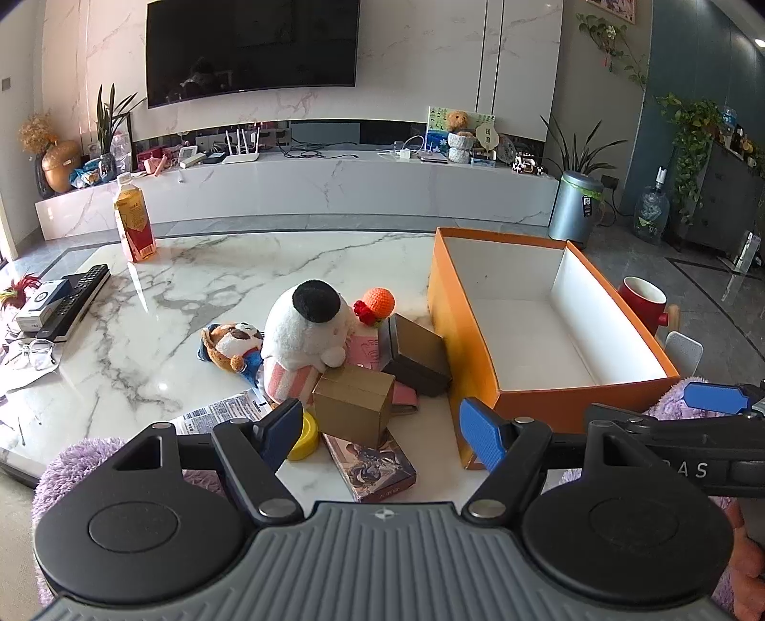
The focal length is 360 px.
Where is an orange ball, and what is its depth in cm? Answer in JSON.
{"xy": [379, 303], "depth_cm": 43.6}
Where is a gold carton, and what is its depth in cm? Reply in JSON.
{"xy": [353, 406], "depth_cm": 26.2}
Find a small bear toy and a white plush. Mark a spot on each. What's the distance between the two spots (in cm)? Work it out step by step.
Small bear toy: pixel (232, 346), depth ≈ 33.8 cm
White plush: pixel (305, 330), depth ≈ 26.4 cm
Offset in the image plane ≈ 9.7 cm
Depth offset = 33.8 - 26.4 = 7.4 cm
Total distance = √(offset in the image plane² + depth offset²) = √(9.7² + 7.4²) = 12.2 cm
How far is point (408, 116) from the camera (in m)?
1.679
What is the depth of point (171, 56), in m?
1.235
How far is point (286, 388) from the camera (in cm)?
27.8
